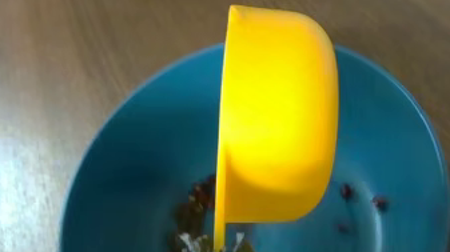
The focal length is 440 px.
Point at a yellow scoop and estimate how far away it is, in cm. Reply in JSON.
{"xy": [279, 68], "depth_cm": 10.6}
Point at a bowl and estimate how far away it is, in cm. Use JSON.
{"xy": [362, 248], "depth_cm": 21.5}
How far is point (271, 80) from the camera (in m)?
0.104
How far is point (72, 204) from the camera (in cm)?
20.9
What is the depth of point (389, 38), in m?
0.341
